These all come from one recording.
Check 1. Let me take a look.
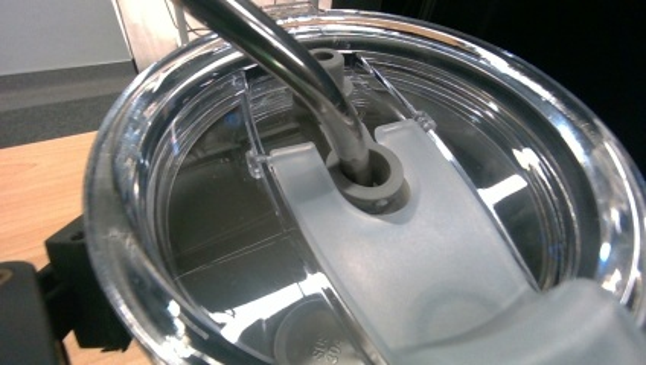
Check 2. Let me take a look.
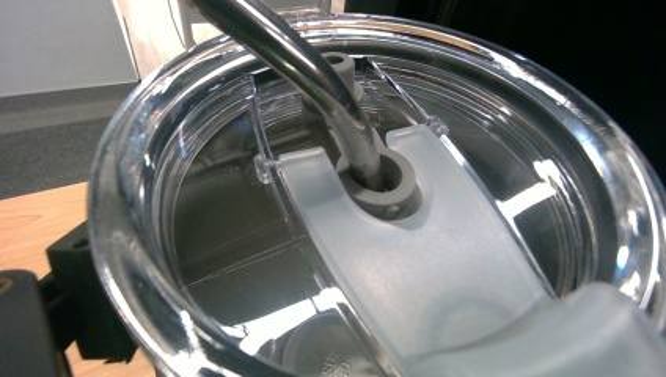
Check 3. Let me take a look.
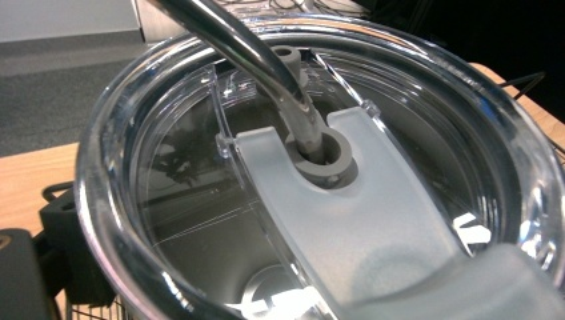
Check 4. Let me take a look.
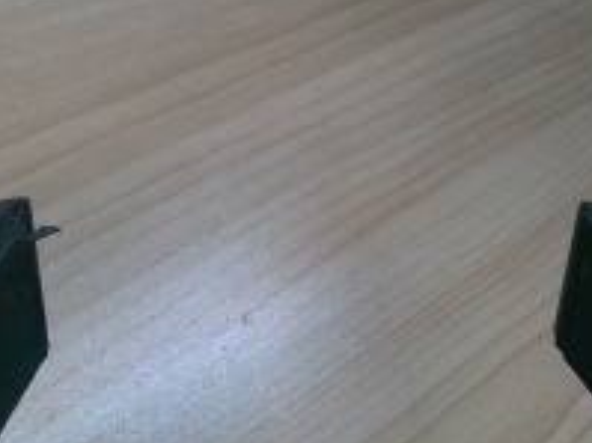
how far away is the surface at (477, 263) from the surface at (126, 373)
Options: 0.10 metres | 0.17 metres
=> 0.10 metres
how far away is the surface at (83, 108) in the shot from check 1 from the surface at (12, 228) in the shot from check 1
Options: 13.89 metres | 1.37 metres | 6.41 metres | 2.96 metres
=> 1.37 metres
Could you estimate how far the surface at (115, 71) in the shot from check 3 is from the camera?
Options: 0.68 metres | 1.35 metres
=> 1.35 metres
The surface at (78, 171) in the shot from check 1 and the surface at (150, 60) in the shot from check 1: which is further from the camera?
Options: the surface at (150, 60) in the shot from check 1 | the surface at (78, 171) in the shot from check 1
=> the surface at (150, 60) in the shot from check 1
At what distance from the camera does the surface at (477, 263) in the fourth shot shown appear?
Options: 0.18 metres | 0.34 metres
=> 0.18 metres
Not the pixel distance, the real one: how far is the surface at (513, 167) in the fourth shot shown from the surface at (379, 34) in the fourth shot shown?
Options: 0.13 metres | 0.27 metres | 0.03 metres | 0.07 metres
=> 0.07 metres
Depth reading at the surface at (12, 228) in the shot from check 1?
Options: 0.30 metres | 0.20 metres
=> 0.30 metres
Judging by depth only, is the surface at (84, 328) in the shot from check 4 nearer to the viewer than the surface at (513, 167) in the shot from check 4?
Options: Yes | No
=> Yes
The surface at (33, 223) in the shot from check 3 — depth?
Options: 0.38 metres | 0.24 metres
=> 0.24 metres
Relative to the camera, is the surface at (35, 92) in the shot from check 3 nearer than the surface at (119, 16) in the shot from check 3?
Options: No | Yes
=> Yes
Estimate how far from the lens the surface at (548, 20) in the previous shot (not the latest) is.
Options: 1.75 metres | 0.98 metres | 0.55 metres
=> 0.98 metres
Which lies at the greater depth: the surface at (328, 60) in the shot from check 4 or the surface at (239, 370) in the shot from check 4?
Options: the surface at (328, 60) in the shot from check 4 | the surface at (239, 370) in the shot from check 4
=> the surface at (328, 60) in the shot from check 4
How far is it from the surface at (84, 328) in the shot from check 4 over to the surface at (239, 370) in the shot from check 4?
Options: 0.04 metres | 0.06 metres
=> 0.04 metres
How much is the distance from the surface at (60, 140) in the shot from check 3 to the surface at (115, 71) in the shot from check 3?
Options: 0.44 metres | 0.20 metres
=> 0.44 metres
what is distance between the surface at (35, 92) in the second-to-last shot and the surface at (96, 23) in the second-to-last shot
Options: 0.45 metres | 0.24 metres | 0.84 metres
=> 0.45 metres
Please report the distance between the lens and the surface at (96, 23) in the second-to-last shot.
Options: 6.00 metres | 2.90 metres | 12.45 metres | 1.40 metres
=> 1.40 metres
